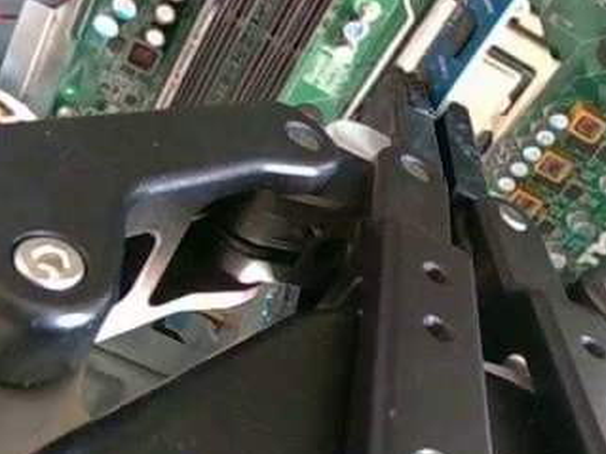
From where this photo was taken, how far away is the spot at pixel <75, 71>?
26.5 centimeters.
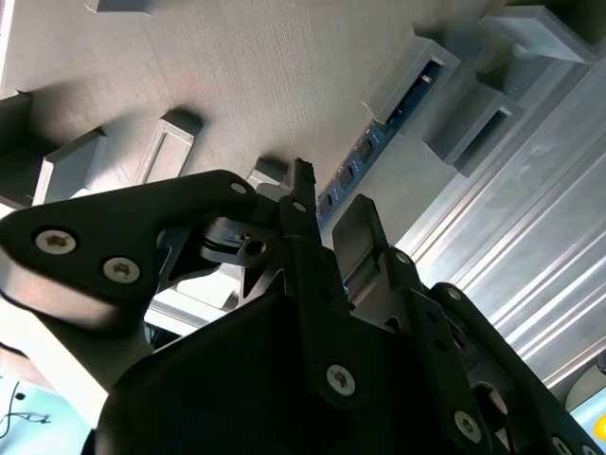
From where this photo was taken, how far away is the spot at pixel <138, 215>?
8.6 centimeters.
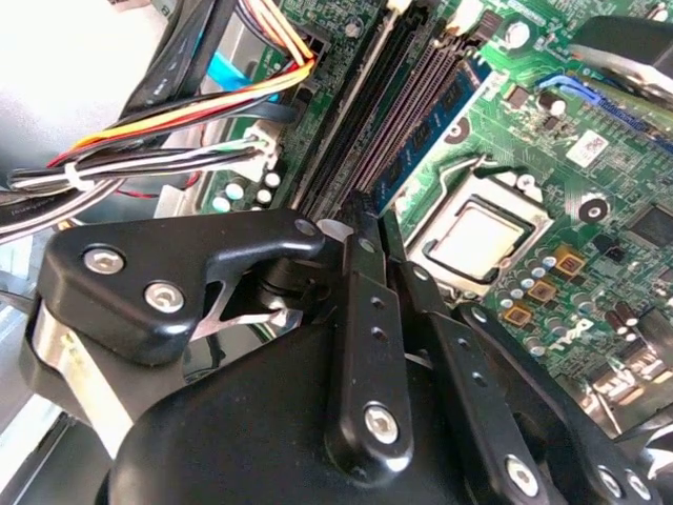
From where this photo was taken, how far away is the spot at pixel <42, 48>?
17.5 centimeters.
